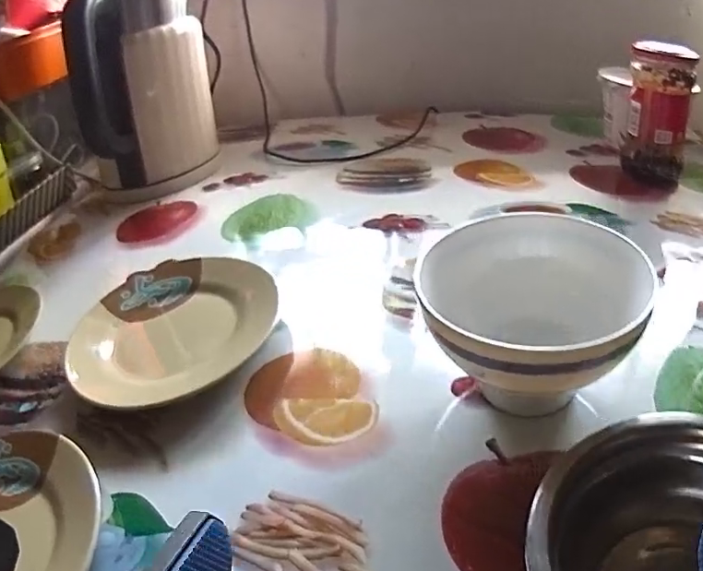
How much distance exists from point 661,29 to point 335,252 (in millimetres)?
545

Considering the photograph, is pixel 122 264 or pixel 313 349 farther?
pixel 122 264

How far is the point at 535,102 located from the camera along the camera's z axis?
2.308 feet

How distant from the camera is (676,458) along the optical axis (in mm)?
196

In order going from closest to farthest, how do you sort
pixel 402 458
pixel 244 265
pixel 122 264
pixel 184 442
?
pixel 402 458, pixel 184 442, pixel 244 265, pixel 122 264

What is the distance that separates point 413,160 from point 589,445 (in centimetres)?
42.7

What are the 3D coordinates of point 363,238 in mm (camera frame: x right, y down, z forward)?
(9, -36, 440)

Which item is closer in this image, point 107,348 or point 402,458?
point 402,458

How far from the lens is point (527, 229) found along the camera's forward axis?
11.33 inches

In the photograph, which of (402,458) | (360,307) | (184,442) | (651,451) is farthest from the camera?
(360,307)

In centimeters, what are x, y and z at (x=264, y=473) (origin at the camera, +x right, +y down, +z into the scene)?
(-4.4, 8.8, 26.0)

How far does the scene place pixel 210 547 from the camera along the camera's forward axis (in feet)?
0.329

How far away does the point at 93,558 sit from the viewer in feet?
0.741

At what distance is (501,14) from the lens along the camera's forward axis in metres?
0.655

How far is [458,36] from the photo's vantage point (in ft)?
2.240

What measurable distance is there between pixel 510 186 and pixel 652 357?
250 mm

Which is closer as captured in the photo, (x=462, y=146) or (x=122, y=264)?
(x=122, y=264)

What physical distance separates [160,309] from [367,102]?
0.483m

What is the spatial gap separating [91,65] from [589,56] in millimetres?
584

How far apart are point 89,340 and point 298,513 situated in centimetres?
19.7

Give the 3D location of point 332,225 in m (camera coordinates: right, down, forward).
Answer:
(-0.016, -0.049, 0.465)

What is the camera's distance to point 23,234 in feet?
1.930

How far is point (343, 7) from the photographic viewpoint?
2.269 ft
